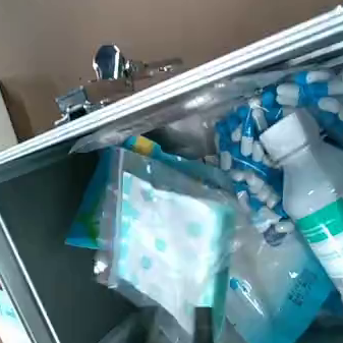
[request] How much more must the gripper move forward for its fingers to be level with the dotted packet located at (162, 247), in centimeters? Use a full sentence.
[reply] Counting only the direction the gripper points, the dotted packet located at (162, 247) is ahead of the jaw tips by 4.3 centimeters.
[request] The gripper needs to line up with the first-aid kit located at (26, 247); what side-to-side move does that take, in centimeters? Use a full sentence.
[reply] Taken left-right from the claw, the first-aid kit located at (26, 247) is located 10.0 centimeters to the left.
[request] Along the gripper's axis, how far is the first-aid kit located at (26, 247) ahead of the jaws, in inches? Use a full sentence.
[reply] Measured along the approach axis, the fingertips are short of the first-aid kit located at (26, 247) by 3.6 inches.
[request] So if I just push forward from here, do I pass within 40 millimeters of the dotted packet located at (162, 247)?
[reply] yes
